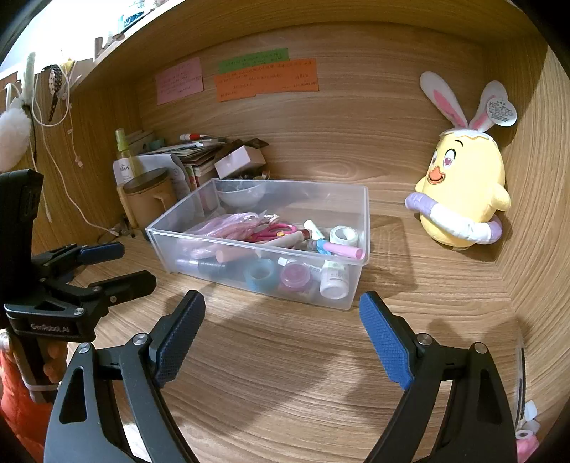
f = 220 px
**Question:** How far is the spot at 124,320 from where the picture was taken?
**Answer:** From where the picture was taken, the spot at 124,320 is about 21.5 centimeters away.

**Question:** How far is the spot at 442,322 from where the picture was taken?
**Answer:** From where the picture was taken, the spot at 442,322 is about 17.5 centimeters away.

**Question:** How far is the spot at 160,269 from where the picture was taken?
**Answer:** From where the picture was taken, the spot at 160,269 is about 29.7 centimeters away.

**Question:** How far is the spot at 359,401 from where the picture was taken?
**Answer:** From where the picture was taken, the spot at 359,401 is about 13.4 centimeters away.

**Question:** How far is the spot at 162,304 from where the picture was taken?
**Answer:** From where the picture was taken, the spot at 162,304 is about 23.9 centimeters away.

